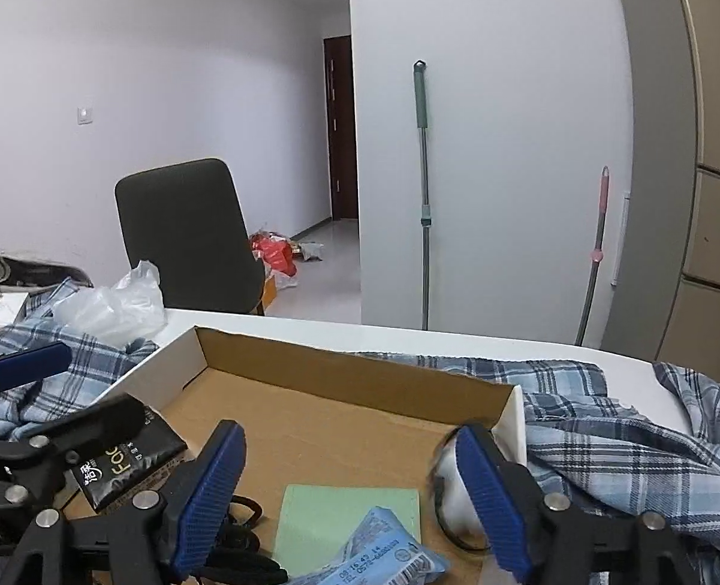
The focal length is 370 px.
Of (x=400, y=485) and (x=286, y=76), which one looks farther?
(x=286, y=76)

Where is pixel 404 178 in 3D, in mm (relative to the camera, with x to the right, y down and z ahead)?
(154, -389, 1212)

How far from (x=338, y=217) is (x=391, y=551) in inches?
165.46

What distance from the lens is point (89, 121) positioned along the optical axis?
1.278 metres

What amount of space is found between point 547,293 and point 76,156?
81.77 inches

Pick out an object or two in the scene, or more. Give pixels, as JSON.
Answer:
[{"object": "white plush", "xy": [449, 473]}]

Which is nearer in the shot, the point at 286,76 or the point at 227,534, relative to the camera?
the point at 227,534

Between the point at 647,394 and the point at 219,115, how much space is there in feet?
8.715

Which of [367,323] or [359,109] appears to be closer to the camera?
[359,109]

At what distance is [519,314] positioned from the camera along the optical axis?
123.9 cm

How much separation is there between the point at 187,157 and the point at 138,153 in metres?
0.405

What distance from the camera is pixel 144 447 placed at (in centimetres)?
15.3

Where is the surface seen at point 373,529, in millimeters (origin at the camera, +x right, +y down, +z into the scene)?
(6, 91, 122)

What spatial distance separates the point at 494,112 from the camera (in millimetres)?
1030

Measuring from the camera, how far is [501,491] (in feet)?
0.253

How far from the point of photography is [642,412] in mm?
222

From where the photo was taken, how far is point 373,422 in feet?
0.737

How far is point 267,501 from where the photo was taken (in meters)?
0.169
